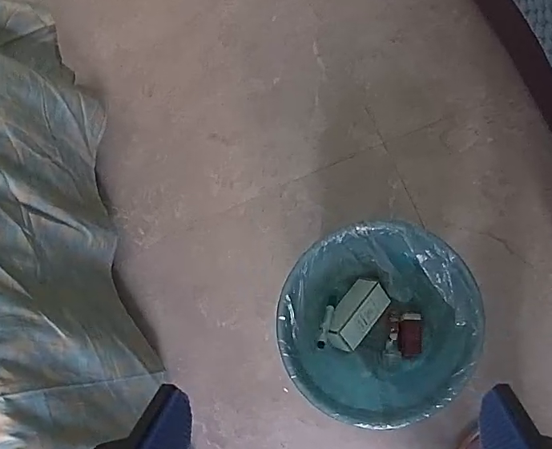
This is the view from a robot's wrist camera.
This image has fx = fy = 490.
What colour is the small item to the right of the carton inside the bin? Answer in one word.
Red
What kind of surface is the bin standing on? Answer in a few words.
A hard, worn floor
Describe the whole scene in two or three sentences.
Seen from above, a round teal bin with a clear plastic liner holds a pale box and a few other small items. Wrinkled greenish fabric hangs or lies along the left side, and a dark-edged object shows in the top right corner. Dark gripper tips are visible at the bottom of the photo.
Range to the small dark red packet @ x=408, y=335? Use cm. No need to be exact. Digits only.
72
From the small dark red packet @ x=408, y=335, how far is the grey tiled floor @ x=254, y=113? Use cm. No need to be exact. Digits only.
48
